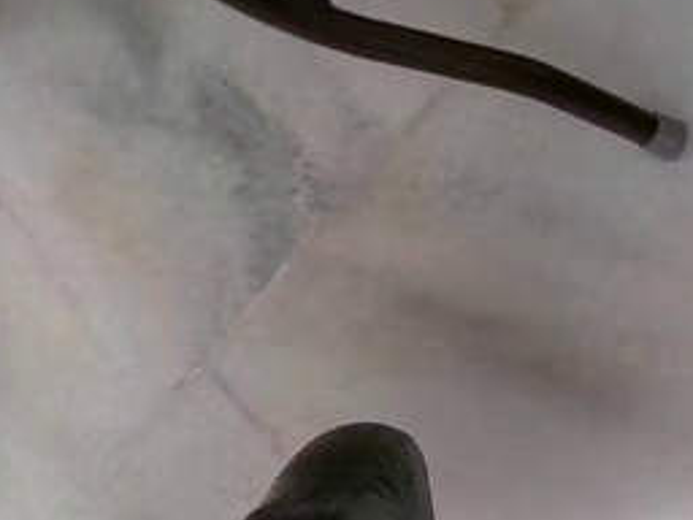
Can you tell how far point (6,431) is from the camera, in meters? approx. 0.725 m
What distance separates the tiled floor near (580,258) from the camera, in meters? approx. 0.671 m
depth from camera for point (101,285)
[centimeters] approx. 73.9 cm
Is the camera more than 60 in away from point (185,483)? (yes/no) no
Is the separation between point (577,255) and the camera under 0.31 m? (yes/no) no
